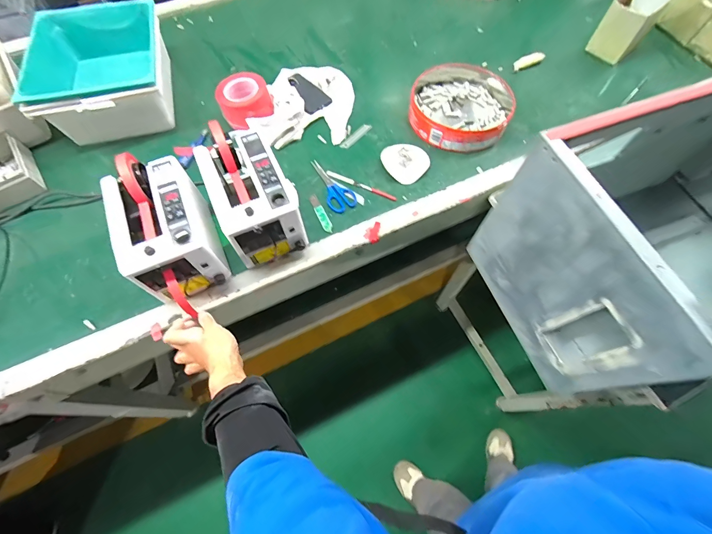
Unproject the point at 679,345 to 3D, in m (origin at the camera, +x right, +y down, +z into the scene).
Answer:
(0.317, 0.077, 0.319)

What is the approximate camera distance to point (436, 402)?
130.0 centimetres

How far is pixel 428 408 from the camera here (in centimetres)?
130.2

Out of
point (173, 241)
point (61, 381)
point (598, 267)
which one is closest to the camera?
point (598, 267)

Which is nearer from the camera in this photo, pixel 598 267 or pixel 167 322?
pixel 598 267

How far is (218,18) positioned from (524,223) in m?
1.057

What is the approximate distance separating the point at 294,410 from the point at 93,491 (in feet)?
2.466

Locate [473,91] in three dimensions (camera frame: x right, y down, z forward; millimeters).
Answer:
(294, -438, 810)

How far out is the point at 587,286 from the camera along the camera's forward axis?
404 millimetres

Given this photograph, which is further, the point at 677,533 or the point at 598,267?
the point at 598,267

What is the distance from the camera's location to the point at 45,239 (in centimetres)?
67.2

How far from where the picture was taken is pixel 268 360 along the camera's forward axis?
3.931 feet

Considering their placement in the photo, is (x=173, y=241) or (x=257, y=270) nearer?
(x=173, y=241)

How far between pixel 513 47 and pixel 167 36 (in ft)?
3.510

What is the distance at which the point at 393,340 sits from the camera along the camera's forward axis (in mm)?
1334

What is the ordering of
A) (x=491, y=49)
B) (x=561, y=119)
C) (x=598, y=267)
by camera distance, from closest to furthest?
(x=598, y=267) < (x=561, y=119) < (x=491, y=49)

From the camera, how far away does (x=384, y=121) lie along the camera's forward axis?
81.1 centimetres

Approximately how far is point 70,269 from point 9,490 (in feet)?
3.159

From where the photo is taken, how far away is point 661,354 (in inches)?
13.55

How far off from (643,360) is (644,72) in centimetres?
100.8

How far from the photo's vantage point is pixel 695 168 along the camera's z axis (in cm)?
68.0

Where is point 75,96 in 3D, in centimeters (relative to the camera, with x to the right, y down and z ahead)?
(-57.3, -34.8, 66.0)

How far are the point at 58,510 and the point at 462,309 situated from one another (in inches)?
59.99
